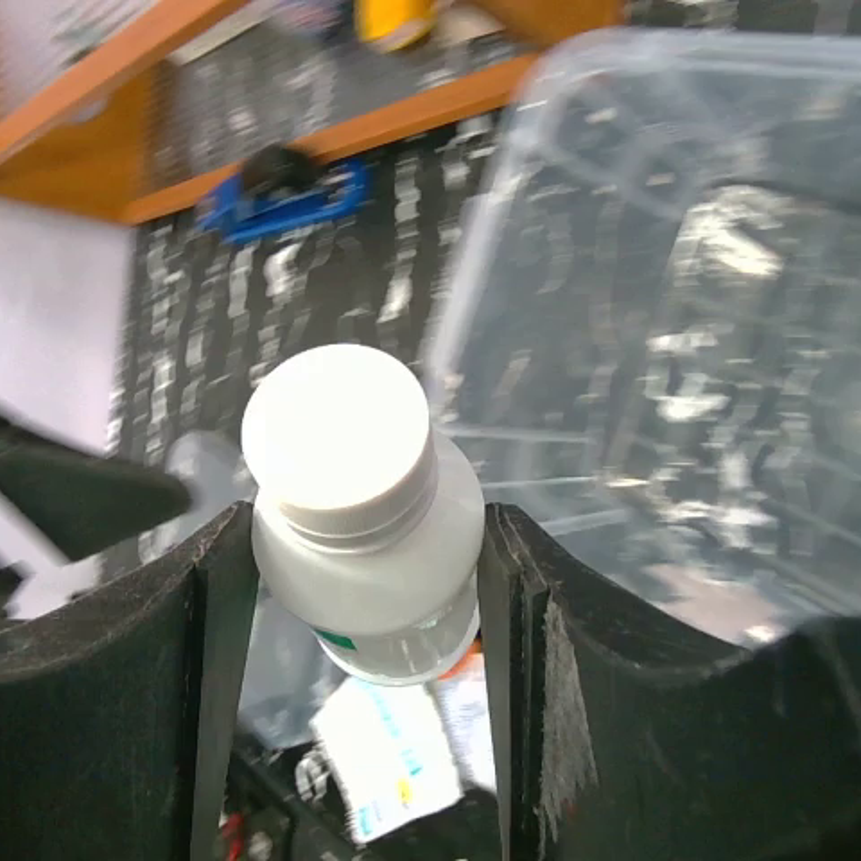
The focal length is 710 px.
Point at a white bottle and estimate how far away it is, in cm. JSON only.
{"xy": [370, 503], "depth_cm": 10.1}
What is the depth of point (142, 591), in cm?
9.4
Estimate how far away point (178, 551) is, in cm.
11.1
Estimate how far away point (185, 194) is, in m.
0.565
